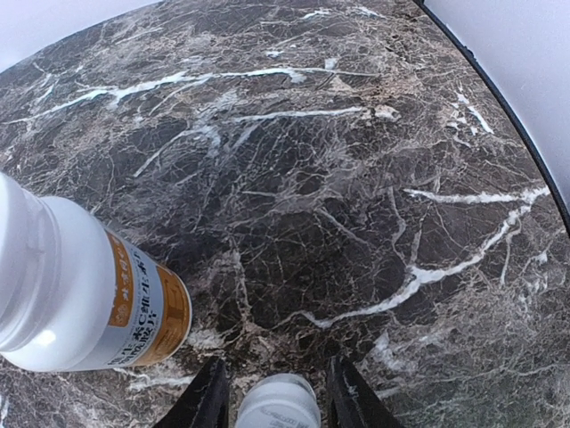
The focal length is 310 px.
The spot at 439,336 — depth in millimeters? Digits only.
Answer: 125
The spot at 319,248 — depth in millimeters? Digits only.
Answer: 146
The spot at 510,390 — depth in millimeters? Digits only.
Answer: 109
